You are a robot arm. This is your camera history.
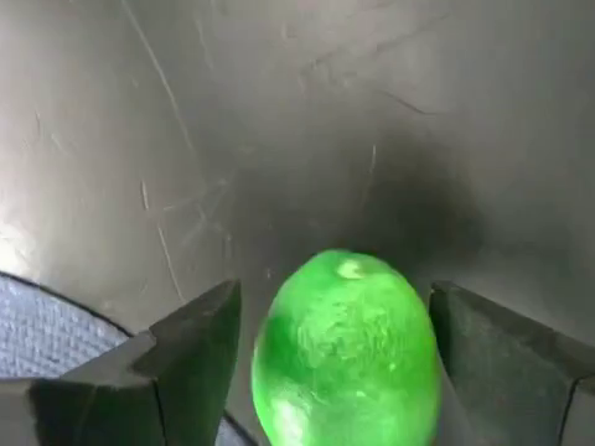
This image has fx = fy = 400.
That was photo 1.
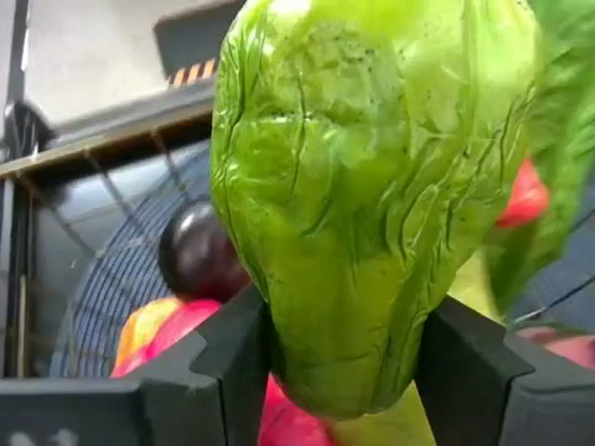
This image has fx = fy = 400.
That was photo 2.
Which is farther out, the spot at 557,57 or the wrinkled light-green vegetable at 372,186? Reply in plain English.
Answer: The spot at 557,57, I'd say.
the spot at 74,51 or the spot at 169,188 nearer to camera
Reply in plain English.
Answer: The spot at 169,188 is nearer.
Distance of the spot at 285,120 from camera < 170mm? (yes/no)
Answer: yes
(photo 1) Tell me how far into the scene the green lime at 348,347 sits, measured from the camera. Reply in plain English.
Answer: It's 92mm away.
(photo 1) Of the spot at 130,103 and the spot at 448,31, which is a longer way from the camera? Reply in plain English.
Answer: The spot at 130,103 is further.
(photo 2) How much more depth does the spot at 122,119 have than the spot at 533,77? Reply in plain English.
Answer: Something like 279mm.
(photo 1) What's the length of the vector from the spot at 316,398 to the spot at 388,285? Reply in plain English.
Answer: Best guess: 32mm.
